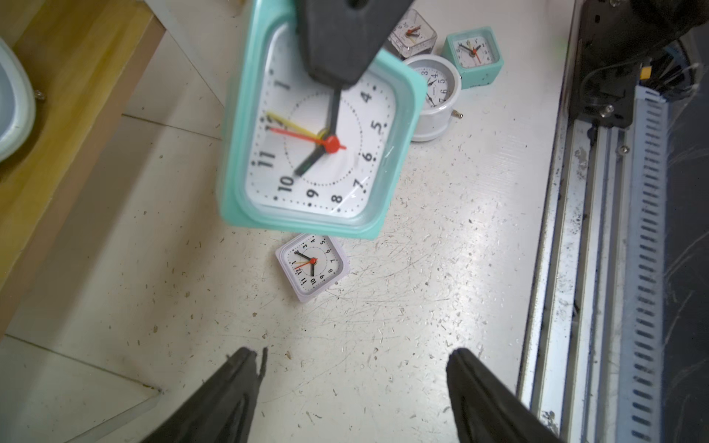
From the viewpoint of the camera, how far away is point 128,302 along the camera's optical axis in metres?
0.27

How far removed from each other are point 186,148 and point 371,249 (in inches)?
10.41

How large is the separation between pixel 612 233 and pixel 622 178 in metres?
0.07

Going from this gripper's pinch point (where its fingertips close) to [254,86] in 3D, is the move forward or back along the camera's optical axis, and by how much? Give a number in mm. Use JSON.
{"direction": "back", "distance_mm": 24}

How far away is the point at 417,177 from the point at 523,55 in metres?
0.23

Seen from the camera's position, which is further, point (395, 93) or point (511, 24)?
point (511, 24)

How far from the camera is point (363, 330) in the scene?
0.26 meters

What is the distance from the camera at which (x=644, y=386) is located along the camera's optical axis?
0.24 metres

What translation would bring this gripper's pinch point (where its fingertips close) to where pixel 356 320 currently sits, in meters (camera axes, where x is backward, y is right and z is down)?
(-0.169, 0.004, 0.049)

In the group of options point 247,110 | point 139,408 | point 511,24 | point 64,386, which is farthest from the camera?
point 511,24

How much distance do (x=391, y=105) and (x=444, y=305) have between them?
0.23 metres

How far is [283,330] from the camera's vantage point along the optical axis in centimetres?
26.3

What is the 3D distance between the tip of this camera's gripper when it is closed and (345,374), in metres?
0.18

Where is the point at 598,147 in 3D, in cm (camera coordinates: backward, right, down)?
(-30.5, 30.4, -8.6)

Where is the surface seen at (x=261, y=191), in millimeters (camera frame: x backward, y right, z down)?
(-86, -32, -10)

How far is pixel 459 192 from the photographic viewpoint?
296mm

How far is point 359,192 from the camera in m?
0.10

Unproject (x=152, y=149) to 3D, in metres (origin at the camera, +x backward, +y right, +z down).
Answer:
(-0.317, -0.258, -0.086)

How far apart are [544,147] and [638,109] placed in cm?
13.5

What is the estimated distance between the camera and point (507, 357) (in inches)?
9.93

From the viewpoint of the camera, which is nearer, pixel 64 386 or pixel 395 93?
pixel 395 93

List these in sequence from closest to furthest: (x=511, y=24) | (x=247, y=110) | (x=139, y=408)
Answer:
(x=247, y=110), (x=139, y=408), (x=511, y=24)

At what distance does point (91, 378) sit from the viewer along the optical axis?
0.26 metres

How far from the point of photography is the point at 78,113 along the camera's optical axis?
0.465ft

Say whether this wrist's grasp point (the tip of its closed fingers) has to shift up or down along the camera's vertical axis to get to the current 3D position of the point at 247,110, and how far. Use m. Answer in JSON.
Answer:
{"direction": "up", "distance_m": 0.081}

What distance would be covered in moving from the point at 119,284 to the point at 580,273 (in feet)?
1.69

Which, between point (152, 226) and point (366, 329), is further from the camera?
point (152, 226)
